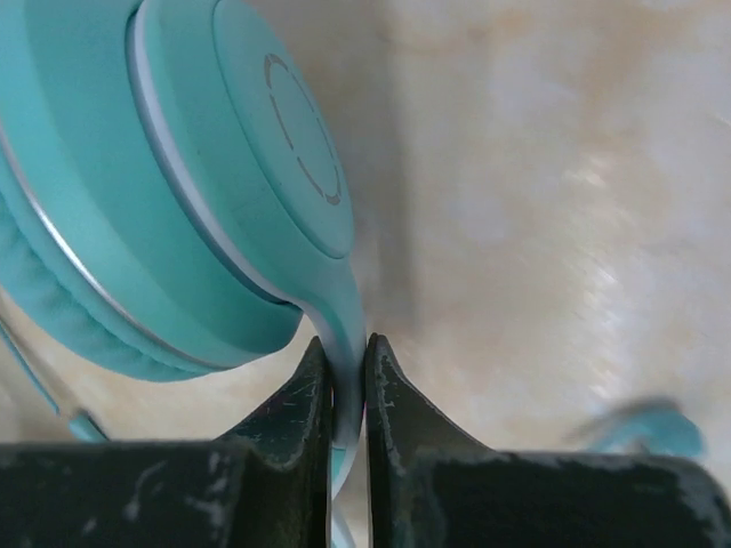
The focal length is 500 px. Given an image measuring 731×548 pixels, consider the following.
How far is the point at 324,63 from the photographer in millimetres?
137

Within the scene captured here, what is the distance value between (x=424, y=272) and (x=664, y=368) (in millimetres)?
79

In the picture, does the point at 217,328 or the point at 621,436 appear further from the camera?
the point at 621,436

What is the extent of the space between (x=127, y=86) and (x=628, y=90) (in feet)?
0.388

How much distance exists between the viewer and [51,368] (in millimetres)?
189

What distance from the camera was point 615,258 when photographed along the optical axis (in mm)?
142

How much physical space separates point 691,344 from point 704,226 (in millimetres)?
36

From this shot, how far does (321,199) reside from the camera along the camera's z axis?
11.2 cm

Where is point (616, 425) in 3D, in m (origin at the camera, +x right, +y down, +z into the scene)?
(0.082, 0.049, 0.159)

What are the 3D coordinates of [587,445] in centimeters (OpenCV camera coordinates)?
(7.4, 5.7, 16.3)

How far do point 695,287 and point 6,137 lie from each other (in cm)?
16.5

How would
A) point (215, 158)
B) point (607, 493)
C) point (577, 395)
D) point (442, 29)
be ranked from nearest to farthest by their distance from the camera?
point (607, 493) < point (215, 158) < point (442, 29) < point (577, 395)

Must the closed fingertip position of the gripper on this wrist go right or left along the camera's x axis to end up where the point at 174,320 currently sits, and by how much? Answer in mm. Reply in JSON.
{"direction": "left", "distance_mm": 30}

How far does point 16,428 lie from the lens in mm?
202

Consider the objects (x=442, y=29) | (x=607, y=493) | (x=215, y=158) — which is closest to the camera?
(x=607, y=493)

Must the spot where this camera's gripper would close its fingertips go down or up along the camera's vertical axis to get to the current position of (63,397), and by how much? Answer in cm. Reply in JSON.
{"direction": "down", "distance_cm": 2.7}

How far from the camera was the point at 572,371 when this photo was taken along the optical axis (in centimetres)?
15.5

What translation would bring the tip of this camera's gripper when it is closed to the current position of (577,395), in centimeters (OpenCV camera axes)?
(7.2, 1.8, 0.9)

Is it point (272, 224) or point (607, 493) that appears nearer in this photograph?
point (607, 493)

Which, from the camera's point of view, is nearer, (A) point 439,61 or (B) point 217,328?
(B) point 217,328

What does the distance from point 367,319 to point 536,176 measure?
67 millimetres

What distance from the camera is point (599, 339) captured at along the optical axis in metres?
0.150

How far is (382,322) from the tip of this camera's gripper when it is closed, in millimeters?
15

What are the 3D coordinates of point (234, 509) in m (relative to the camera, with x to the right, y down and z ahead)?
(-0.008, 0.015, 0.031)

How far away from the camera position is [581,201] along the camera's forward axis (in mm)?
138

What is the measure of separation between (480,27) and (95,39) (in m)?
0.092

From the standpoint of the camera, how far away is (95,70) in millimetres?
78
